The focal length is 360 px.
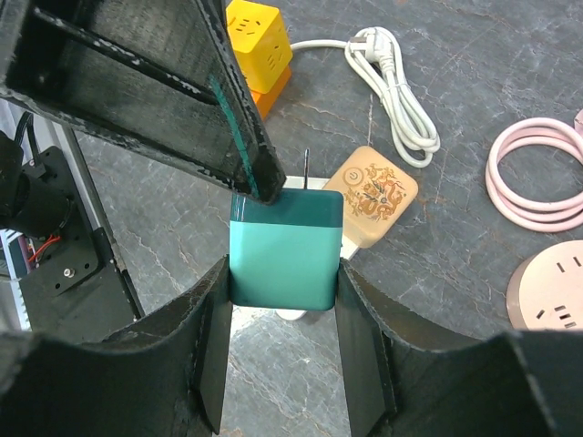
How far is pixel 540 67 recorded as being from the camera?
35.6 cm

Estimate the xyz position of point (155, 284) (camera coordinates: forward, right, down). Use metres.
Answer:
(0.379, -0.143, 0.069)

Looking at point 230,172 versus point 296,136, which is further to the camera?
point 296,136

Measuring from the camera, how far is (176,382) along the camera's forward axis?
7.5 cm

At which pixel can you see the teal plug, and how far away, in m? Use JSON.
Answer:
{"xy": [286, 248], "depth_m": 0.128}

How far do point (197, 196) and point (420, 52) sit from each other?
297 millimetres

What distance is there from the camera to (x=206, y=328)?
9.9 cm

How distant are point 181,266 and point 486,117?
0.346m

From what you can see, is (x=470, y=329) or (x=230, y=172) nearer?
(x=230, y=172)

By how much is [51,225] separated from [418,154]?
0.409 metres

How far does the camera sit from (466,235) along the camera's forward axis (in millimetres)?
322

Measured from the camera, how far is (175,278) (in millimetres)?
376

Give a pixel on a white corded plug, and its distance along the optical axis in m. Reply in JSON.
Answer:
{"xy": [392, 77], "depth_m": 0.360}

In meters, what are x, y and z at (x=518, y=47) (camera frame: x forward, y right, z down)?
(0.368, 0.239, -0.180)

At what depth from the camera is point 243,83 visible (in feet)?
0.365

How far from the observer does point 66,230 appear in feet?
1.362

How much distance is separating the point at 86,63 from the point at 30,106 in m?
0.020

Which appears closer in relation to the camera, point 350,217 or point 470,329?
point 350,217

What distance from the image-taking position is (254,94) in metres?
0.391
